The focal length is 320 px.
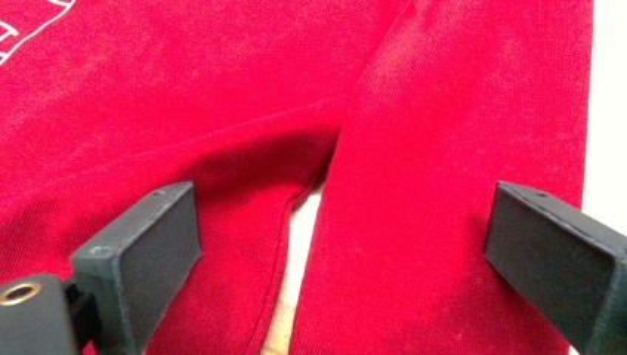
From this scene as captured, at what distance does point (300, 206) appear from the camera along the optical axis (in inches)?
4.00

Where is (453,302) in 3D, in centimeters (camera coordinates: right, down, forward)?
(3.7, 3.3, 8.4)

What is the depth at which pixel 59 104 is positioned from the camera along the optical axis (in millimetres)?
121

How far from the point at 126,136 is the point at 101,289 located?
79 millimetres

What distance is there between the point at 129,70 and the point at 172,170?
0.225ft

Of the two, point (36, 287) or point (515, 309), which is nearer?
point (36, 287)

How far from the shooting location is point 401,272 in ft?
0.288

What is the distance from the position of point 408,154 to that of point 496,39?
6.9 centimetres

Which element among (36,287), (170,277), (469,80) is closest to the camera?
(36,287)

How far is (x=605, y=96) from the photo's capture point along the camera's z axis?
0.137 meters

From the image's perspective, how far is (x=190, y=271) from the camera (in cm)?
8.6

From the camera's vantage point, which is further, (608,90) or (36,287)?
(608,90)

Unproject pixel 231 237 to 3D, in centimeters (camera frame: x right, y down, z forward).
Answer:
(-2.4, 1.7, 9.3)

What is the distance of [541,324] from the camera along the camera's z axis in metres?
0.080

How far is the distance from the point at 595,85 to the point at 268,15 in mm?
149

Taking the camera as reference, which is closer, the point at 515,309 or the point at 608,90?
the point at 515,309

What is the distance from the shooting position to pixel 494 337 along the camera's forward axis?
8.0cm

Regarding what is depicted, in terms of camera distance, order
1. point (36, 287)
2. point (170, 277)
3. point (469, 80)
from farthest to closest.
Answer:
point (469, 80) > point (170, 277) > point (36, 287)

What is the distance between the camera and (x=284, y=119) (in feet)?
0.334

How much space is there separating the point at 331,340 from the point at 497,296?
0.045 m

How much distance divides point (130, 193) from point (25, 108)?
7.5 centimetres

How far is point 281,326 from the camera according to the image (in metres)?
0.086

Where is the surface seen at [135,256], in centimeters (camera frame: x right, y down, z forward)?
(-3.4, 1.5, 6.1)
